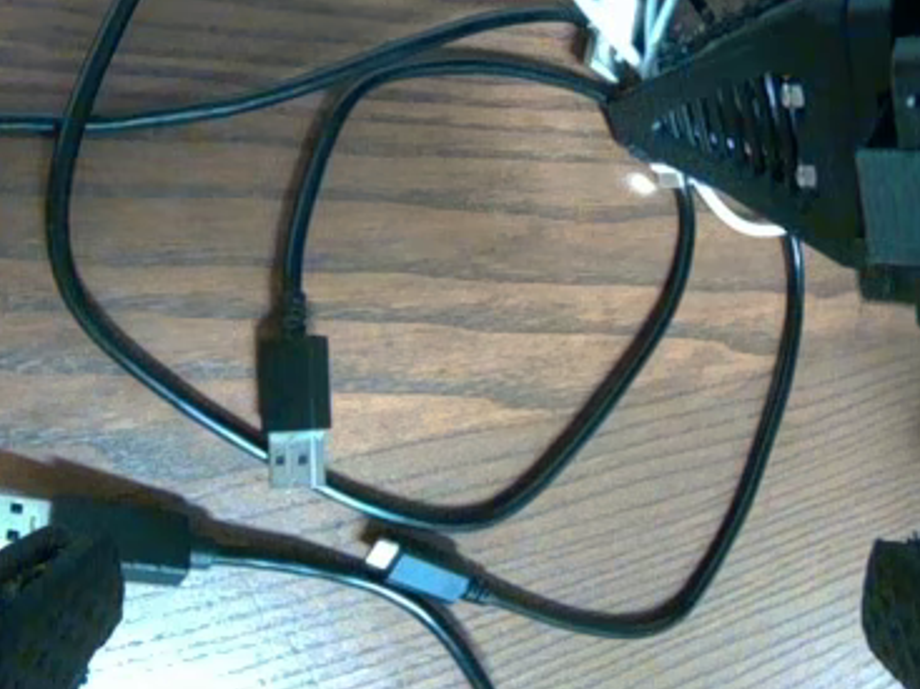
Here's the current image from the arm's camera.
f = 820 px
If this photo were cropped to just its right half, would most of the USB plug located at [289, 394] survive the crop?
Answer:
no
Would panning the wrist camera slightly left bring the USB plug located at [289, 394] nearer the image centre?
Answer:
yes
